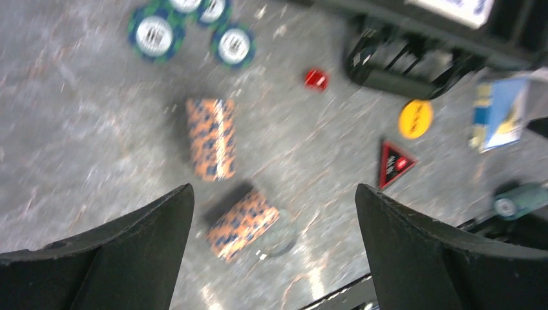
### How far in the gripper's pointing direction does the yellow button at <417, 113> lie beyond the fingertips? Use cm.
17.6 cm.

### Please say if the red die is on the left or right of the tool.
Right.

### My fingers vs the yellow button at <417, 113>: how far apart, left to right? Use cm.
Right by 17.4 cm.

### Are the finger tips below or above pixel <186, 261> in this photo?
Above.

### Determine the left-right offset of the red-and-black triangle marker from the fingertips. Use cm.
Right by 15.2 cm.

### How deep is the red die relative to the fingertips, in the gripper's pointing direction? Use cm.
15.8 cm.

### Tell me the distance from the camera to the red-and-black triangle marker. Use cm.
34.6 cm.

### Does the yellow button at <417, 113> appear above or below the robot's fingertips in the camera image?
Above.

